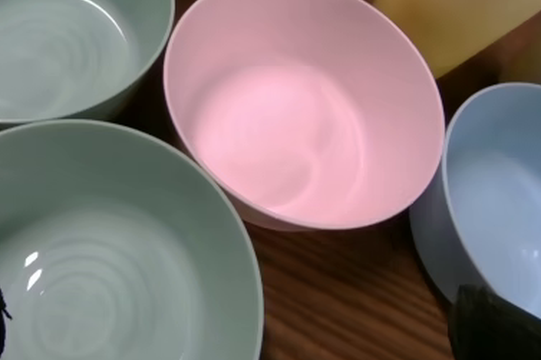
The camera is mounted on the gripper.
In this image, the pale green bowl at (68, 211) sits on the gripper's left.
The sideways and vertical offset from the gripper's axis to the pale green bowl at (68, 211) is 66 mm left and 37 mm down.
